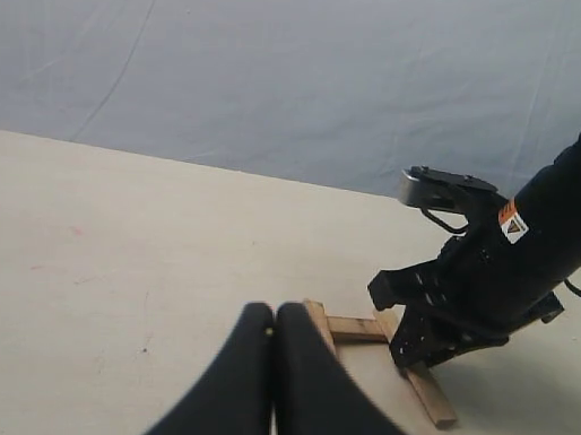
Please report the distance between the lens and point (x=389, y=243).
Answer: I'd estimate 64.2 centimeters.
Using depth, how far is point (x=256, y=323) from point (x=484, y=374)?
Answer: Roughly 42.9 centimeters.
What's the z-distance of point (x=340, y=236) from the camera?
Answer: Maybe 62.4 centimeters.
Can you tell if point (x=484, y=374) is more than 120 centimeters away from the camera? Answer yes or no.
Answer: no
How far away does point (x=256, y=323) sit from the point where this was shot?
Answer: It's about 10.5 centimeters away.
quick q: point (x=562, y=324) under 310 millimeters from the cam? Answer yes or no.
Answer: no
